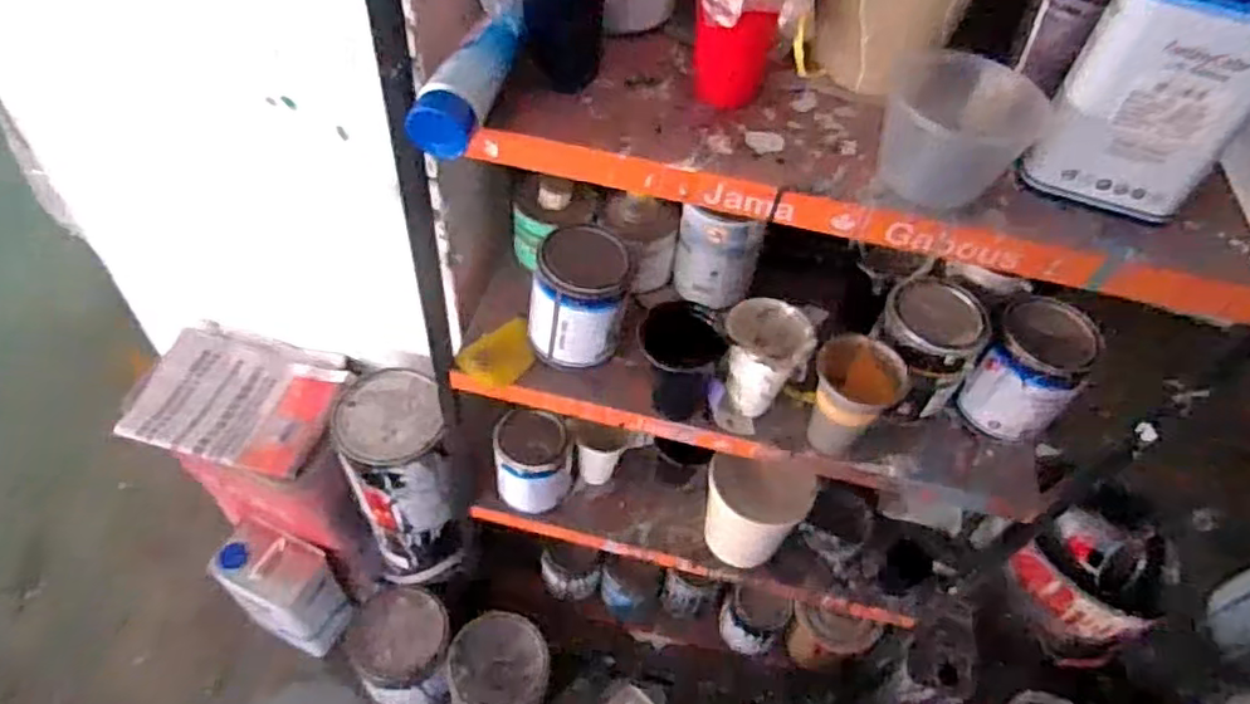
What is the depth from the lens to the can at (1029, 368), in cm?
84.0
